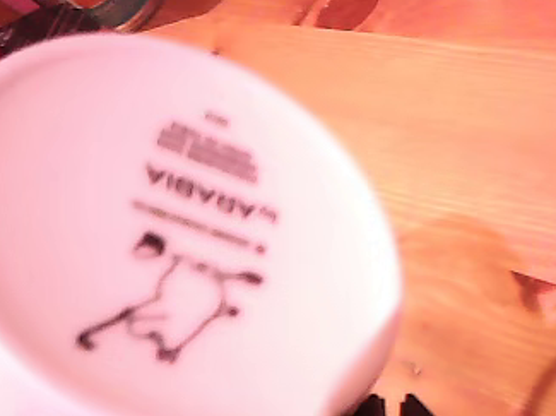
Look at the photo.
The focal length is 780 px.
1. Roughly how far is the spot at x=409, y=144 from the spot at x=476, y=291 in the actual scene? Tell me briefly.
Roughly 7.9cm.
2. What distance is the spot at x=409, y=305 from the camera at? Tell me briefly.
Somewhere near 30.3cm.
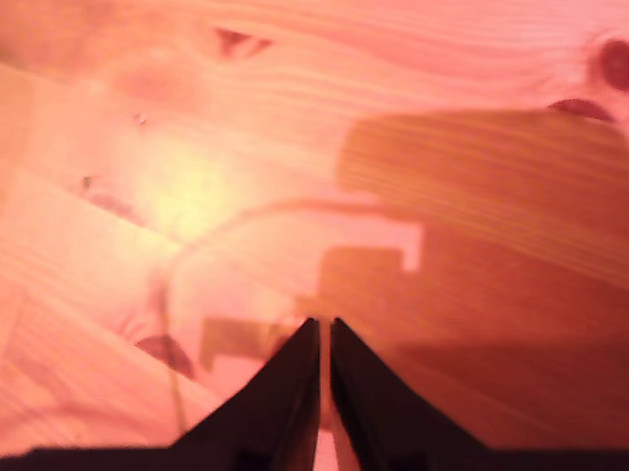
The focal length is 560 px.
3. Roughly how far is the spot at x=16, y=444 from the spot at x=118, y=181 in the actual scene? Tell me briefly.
Roughly 13.2cm.
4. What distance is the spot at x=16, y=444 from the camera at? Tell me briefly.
Somewhere near 26.7cm.
